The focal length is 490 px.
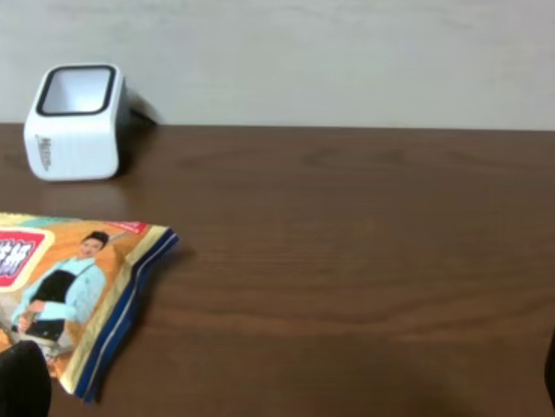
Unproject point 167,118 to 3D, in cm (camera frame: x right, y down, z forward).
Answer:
(-13.7, -11.3, 61.4)

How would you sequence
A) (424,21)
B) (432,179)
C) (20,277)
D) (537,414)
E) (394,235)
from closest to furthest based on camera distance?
(537,414) < (20,277) < (394,235) < (432,179) < (424,21)

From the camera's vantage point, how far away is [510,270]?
0.376m

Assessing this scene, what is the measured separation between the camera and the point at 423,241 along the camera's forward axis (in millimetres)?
408

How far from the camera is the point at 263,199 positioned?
467mm

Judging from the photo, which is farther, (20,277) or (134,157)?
(134,157)

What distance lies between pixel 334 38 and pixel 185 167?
222 millimetres

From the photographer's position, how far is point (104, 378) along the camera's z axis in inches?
11.72

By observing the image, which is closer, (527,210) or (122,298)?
(122,298)

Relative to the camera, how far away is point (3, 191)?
48.6 centimetres

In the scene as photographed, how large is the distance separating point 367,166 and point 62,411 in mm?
364

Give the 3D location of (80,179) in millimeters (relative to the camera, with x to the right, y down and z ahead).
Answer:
(-200, -29, 500)

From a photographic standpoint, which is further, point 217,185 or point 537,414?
point 217,185

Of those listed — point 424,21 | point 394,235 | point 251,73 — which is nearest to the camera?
point 394,235

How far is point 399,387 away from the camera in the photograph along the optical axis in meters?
0.289

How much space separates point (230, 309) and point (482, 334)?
0.560 ft

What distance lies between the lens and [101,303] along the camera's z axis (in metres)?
0.301

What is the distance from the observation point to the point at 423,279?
0.369 metres

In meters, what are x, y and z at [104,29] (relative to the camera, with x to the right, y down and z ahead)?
(-0.199, -0.206, 0.560)

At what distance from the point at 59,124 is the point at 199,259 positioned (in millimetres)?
206

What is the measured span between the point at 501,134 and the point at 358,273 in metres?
0.333

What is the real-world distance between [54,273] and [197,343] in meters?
0.099

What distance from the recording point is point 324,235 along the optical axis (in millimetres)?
418
